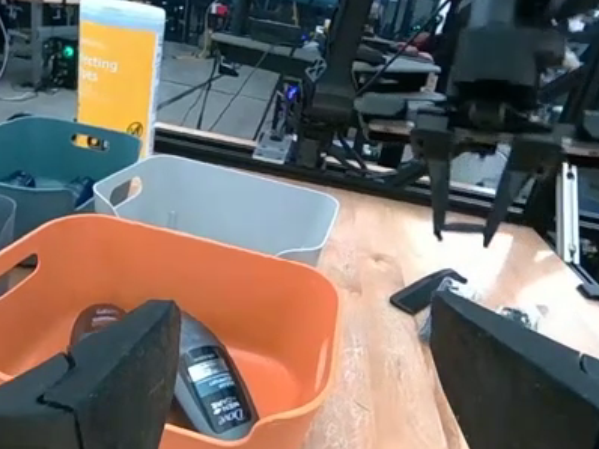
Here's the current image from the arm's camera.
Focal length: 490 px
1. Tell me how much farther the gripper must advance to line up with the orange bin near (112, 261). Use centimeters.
22.8
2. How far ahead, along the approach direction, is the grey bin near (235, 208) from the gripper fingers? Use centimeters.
38.4
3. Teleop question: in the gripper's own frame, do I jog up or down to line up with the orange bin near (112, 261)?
down
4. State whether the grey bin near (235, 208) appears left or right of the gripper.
left
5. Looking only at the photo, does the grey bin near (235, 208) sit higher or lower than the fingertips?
higher
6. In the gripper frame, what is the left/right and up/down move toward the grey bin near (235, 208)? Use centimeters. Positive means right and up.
[-3.5, -10.3]
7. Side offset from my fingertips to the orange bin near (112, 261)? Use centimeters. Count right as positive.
-11.8
